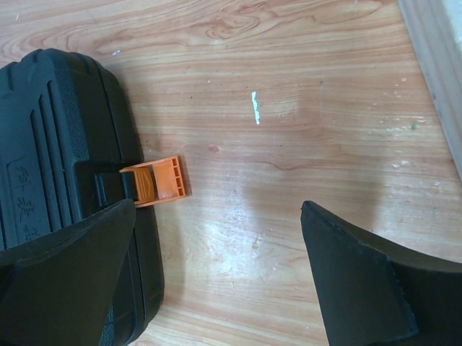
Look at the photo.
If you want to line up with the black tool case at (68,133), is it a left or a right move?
Left.
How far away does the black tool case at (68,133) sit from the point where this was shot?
7.9 in.
